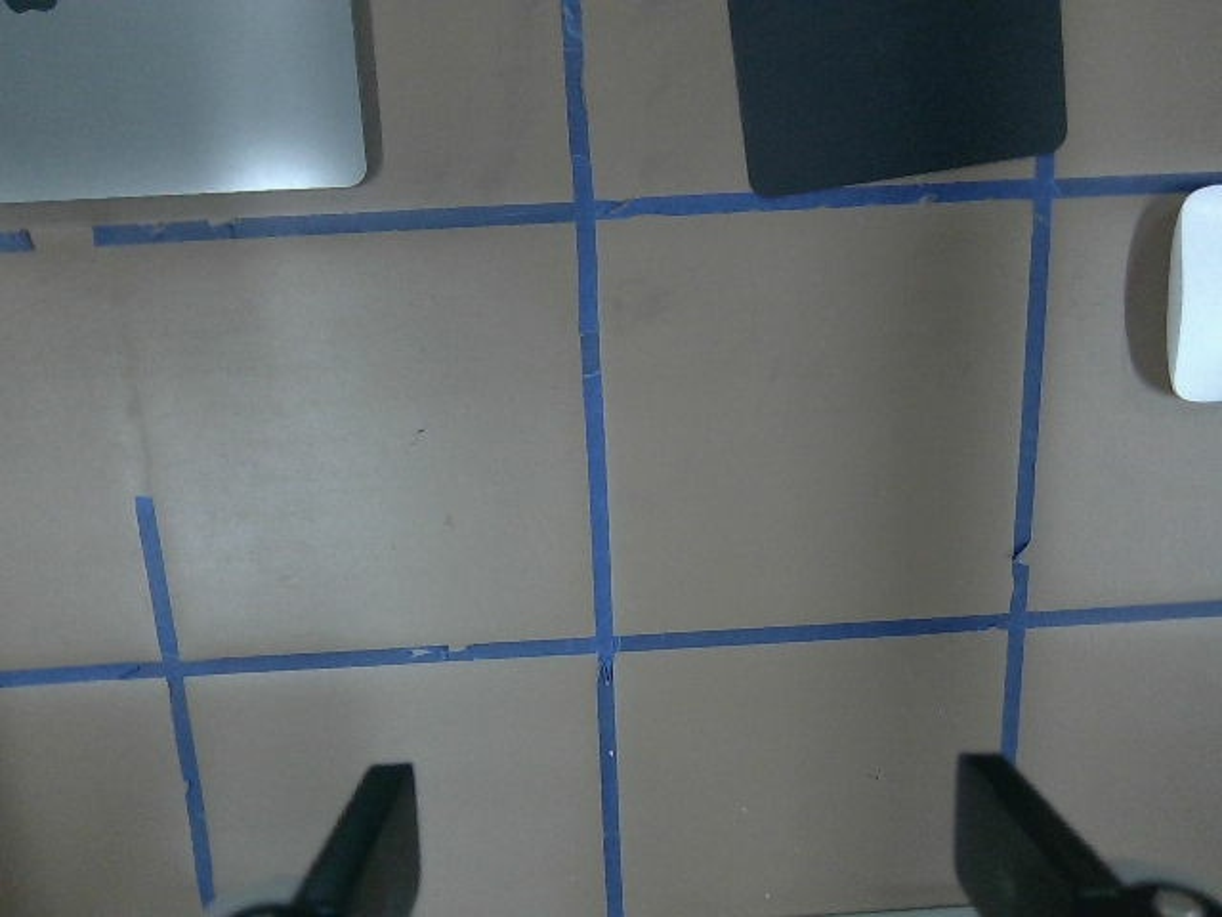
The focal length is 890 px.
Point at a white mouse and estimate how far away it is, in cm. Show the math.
Pixel: (1194, 291)
Endpoints: (1194, 193), (1194, 400)
Span in pixels = 400 - 193 = 207 px
Actual span ~ 10.7 cm
Distance = focal length * actual span / span in pixels = 890 * 10.7 / 207 = 46.0 cm
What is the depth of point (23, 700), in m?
0.507
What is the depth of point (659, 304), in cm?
46.9
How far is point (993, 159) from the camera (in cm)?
45.7
